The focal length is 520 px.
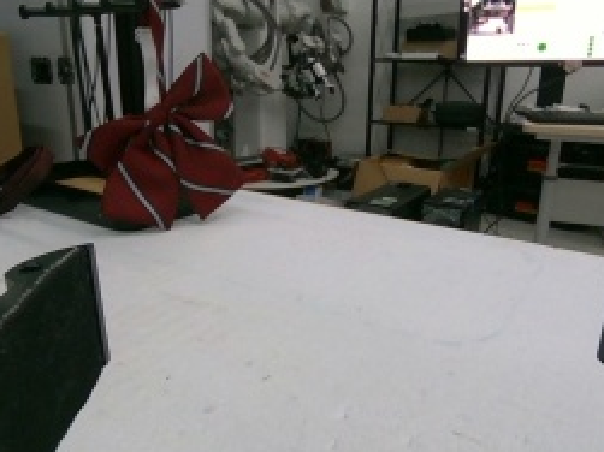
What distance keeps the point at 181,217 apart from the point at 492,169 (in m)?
2.58

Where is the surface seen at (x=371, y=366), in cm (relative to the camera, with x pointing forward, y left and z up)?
(24.7, -3.3, -6.7)

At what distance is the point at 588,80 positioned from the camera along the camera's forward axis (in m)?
2.72

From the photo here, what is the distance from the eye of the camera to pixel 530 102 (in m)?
2.90

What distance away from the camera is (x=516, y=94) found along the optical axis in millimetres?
2990

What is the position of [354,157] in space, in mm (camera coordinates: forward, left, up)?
(3527, -354, 456)

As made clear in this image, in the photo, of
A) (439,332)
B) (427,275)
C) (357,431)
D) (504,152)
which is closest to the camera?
(357,431)

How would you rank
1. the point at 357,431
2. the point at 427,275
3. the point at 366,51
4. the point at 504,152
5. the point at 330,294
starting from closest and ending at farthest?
the point at 357,431, the point at 330,294, the point at 427,275, the point at 504,152, the point at 366,51

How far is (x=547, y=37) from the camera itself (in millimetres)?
1575

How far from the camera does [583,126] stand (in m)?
1.33

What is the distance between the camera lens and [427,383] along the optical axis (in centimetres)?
23.5

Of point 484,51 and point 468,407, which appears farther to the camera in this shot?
point 484,51

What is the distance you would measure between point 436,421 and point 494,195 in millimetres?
2795

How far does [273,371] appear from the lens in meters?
0.24

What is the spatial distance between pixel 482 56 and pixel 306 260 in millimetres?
1496

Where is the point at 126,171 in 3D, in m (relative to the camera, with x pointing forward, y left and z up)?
(0.428, 0.144, 0.044)

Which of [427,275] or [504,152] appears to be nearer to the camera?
[427,275]

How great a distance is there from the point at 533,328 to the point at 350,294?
4.17 inches

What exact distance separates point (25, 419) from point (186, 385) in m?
0.17

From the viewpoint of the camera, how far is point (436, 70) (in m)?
3.27

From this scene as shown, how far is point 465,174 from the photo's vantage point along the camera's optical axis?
8.979 ft

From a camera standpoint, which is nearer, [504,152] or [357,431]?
[357,431]

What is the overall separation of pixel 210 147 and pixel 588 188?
1.62 meters
